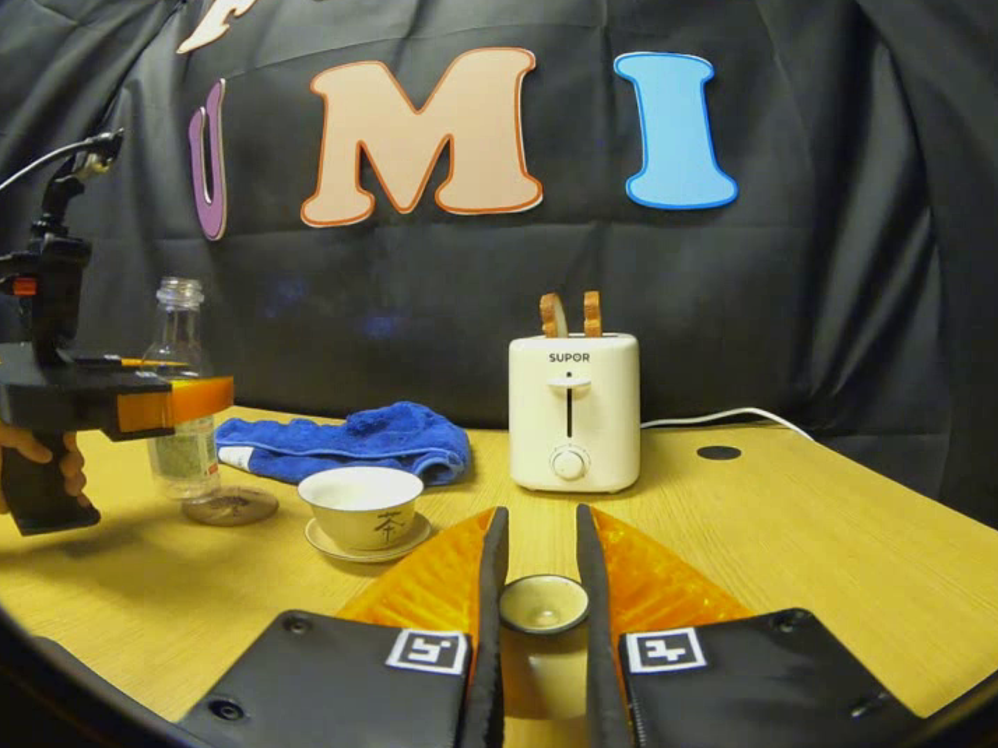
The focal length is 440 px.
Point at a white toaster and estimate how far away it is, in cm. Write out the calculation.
Position in the image: (575, 374)
Opposite edges: (509, 413), (639, 413)
Apparent size = 639 - 509 = 130 px
Physical size ≈ 12.6 cm
Distance = focal length × physical size / apparent size = 440 × 12.6 / 130 = 42.6 cm
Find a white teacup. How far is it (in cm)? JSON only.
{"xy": [362, 497], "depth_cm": 29.0}
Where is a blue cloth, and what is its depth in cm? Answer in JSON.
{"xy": [400, 436], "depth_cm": 46.9}
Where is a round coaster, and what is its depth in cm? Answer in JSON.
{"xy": [239, 506], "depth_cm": 29.9}
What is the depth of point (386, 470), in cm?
32.0
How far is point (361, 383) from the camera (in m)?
0.68
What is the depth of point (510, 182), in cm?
61.9
